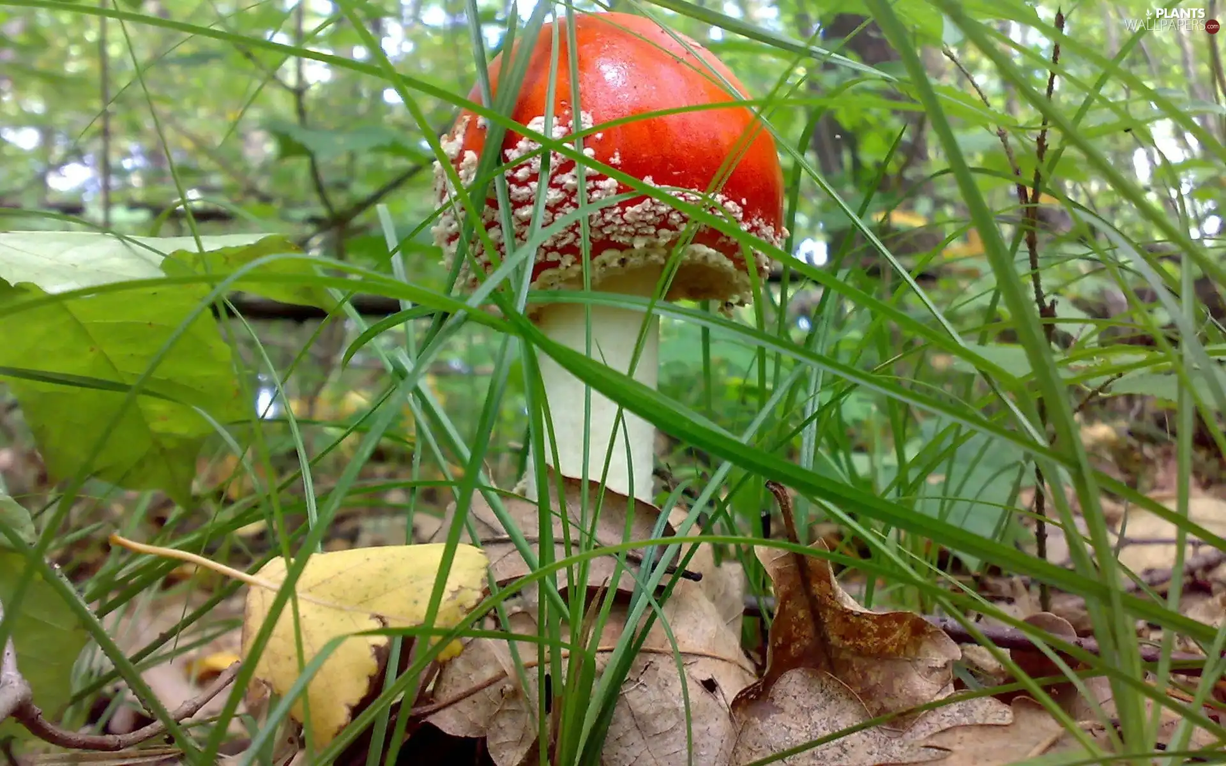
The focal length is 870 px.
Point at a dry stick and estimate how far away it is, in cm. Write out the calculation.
Location: (1042, 299)
Endpoints: (1042, 608), (1057, 10)
Span in the image = √((1057 - 1042)² + (608 - 10)²) = 598 px
Physical span ≈ 16.7 cm
Depth = focal length · physical span / span in the image = 870 · 16.7 / 598 = 24.3 cm
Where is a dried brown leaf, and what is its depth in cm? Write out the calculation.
Location: (851, 639)
Endpoints: (775, 599), (949, 688)
Span in the image = √((949 - 775)² + (688 - 599)²) = 195 px
Physical span ≈ 4.1 cm
Depth = focal length · physical span / span in the image = 870 · 4.1 / 195 = 18.3 cm
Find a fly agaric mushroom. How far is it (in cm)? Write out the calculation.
Location: (624, 226)
Endpoints: (598, 475), (639, 20)
Span in the image = √((639 - 598)² + (475 - 20)²) = 457 px
Physical span ≈ 13.0 cm
Depth = focal length · physical span / span in the image = 870 · 13.0 / 457 = 24.7 cm
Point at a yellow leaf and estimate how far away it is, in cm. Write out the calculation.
Location: (353, 612)
Endpoints: (258, 678), (476, 548)
Span in the image = √((476 - 258)² + (678 - 548)²) = 254 px
Physical span ≈ 4.4 cm
Depth = focal length · physical span / span in the image = 870 · 4.4 / 254 = 15.1 cm
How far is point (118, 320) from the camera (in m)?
0.202
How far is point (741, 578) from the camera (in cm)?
21.8
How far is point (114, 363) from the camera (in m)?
0.207
